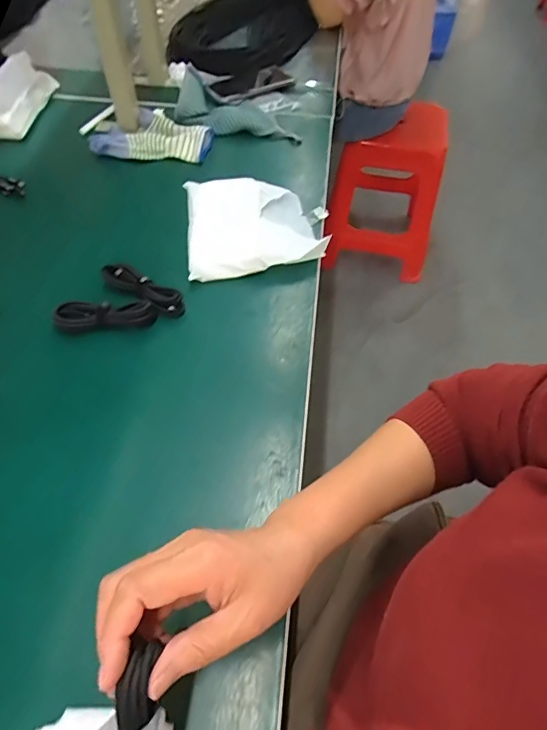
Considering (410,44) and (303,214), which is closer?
(303,214)

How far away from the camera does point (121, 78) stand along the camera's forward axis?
65.5cm

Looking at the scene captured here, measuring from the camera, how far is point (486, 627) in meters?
0.20

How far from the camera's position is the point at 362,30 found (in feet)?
3.19

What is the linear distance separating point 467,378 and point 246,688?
286mm

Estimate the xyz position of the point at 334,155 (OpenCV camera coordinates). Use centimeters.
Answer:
(18.7, -63.4, 131.0)

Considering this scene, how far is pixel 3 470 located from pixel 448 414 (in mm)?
432

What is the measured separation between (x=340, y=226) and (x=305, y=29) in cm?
60.2

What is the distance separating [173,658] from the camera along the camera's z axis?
0.24m

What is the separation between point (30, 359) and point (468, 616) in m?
0.48

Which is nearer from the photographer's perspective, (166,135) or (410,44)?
(166,135)

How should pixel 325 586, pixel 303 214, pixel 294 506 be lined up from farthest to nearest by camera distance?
1. pixel 303 214
2. pixel 325 586
3. pixel 294 506

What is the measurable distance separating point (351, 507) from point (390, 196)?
1.67m

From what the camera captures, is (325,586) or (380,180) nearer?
(325,586)

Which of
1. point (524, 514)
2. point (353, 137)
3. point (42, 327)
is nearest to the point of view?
point (524, 514)

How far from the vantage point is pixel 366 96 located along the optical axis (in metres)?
1.12

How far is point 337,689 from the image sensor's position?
0.35 metres

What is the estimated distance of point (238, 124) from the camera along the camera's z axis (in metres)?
0.71

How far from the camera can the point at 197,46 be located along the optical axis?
0.85 m

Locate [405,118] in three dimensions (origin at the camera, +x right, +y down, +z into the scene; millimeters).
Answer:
(388, -724, 1266)

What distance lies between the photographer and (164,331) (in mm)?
531

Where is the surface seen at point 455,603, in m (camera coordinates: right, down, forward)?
(0.088, 0.115, 0.217)

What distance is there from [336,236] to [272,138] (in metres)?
0.81
